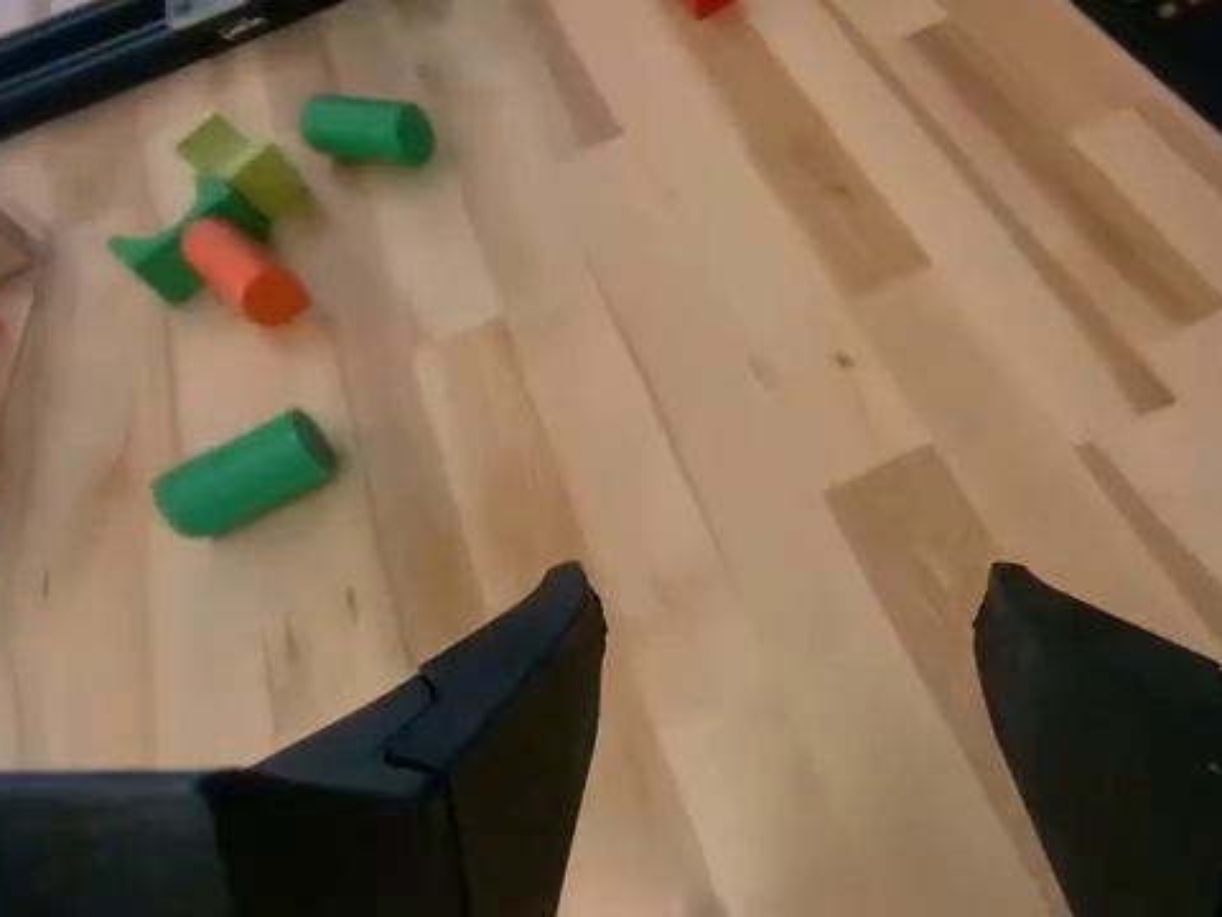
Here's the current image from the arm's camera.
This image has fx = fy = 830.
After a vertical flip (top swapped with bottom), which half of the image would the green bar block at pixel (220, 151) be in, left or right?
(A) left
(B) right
A

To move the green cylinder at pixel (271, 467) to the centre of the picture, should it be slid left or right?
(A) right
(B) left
A

